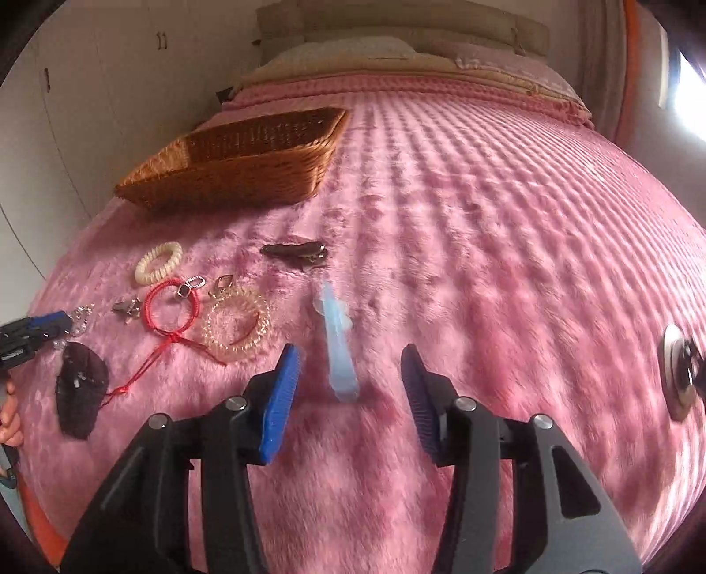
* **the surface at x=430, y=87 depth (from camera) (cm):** 74.1
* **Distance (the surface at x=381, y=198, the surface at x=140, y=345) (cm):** 24.1
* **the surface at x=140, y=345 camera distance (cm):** 15.3
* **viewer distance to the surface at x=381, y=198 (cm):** 24.5
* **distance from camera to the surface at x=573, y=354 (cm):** 12.8
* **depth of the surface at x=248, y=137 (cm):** 33.1
